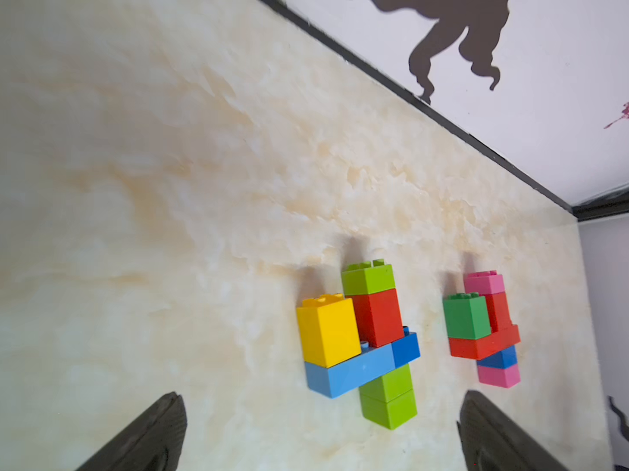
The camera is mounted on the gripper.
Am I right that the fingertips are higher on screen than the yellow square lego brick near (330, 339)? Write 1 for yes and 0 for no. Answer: 0
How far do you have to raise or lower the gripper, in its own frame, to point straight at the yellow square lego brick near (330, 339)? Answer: down: 5.6 cm
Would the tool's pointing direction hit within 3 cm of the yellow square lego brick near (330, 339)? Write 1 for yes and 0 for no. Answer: 0
